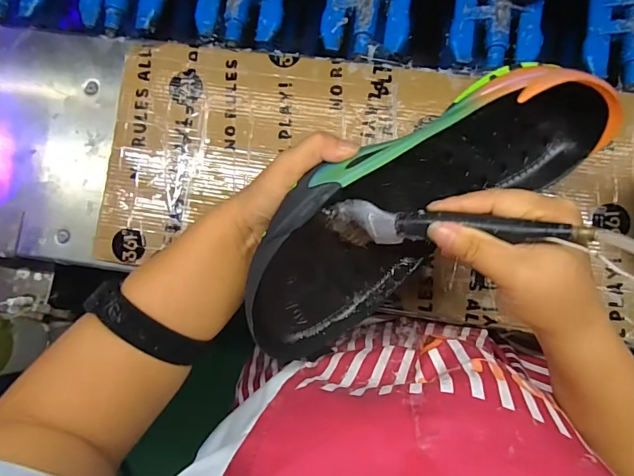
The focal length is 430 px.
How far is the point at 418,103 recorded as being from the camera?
1.330ft

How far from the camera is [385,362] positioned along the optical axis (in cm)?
31.4

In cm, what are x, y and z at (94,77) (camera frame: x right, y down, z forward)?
(-23.1, -16.8, 47.0)

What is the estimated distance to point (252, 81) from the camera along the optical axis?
1.421 ft

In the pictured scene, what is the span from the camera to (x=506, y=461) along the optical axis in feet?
0.619

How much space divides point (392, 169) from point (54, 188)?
0.363 m

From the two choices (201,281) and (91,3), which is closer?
(201,281)

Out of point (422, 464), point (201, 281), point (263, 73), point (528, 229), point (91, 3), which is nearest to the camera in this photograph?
point (422, 464)

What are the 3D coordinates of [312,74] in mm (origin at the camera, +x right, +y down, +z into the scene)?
(-4, -161, 424)

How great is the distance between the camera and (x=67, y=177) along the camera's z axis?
459 mm

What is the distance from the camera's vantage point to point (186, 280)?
294mm

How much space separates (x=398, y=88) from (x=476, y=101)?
146mm

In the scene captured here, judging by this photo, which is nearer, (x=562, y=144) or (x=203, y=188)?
(x=562, y=144)

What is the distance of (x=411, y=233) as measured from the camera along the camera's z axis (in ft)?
0.879

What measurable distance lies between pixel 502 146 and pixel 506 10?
225 mm

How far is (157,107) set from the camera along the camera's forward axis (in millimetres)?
447

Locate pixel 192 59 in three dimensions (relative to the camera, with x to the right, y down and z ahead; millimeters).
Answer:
(-124, -180, 445)

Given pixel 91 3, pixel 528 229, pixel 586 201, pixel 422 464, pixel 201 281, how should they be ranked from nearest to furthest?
1. pixel 422 464
2. pixel 528 229
3. pixel 201 281
4. pixel 586 201
5. pixel 91 3

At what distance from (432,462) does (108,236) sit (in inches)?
14.72

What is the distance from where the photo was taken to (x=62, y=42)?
0.478 m

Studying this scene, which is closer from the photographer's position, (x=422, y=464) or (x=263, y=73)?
(x=422, y=464)

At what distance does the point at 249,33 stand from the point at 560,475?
1.608 feet

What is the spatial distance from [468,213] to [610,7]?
36.1cm
